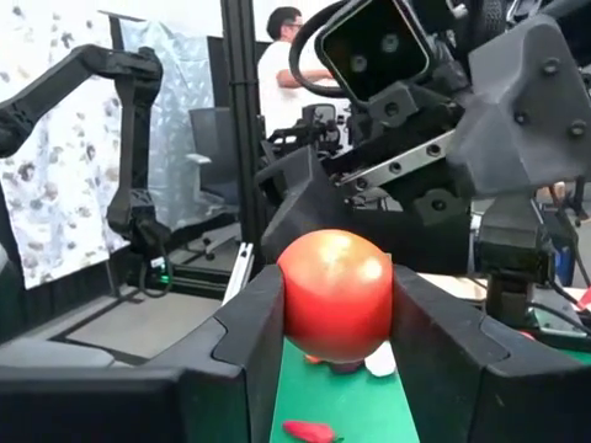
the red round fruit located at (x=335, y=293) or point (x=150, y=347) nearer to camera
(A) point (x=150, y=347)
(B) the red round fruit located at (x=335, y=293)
(B) the red round fruit located at (x=335, y=293)
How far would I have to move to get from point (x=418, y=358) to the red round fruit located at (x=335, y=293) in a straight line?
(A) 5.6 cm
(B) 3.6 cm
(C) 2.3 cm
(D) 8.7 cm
(C) 2.3 cm
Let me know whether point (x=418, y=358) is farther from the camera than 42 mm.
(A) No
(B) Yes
(B) Yes
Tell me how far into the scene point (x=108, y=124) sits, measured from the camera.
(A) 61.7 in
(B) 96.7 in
(B) 96.7 in
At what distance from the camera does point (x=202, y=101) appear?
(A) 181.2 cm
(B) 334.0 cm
(B) 334.0 cm
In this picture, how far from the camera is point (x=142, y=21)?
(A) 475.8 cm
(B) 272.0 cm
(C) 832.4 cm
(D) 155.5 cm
(B) 272.0 cm
